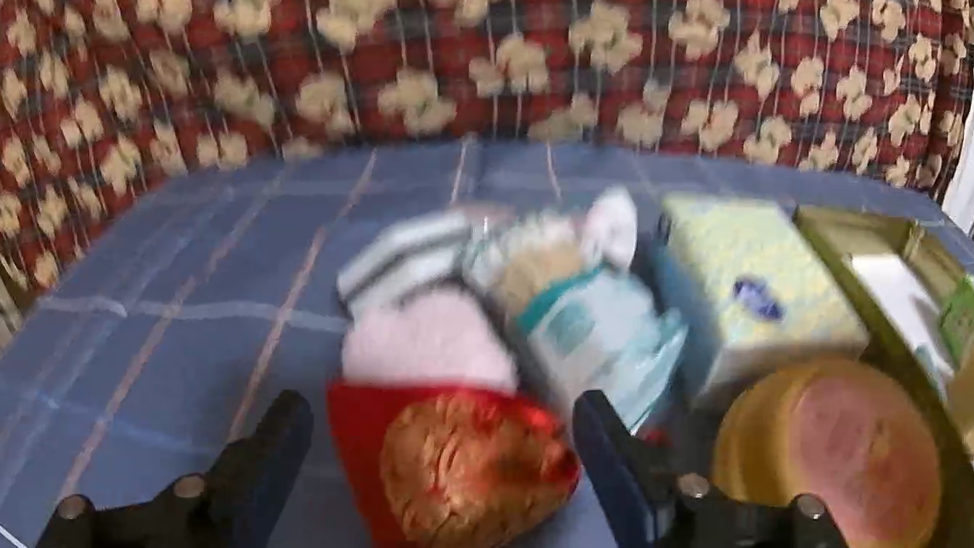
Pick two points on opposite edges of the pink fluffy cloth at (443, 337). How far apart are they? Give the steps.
Actual size ≈ 7.0 cm
Edge pixels: (346, 332), (500, 340)
Apparent size = √((500 - 346)² + (340 - 332)²) = 154 px
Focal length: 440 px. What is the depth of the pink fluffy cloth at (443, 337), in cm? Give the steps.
Distance = focal length × actual size / apparent size = 440 × 7.0 / 154 = 20.0 cm
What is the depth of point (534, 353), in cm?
16.1
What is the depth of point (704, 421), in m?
0.17
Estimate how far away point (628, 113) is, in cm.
42.1
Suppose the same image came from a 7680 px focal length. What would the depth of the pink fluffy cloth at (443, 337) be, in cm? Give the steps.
Distance = focal length × actual size / apparent size = 7680 × 7.0 / 154 = 349.1 cm
